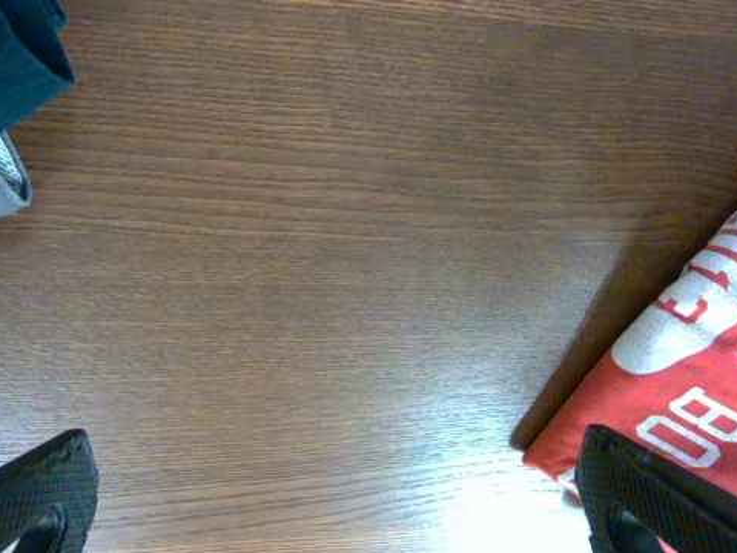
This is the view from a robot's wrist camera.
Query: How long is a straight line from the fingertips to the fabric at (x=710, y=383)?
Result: 26 cm
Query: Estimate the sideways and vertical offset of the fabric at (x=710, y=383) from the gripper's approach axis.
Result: right by 19 cm, down by 9 cm
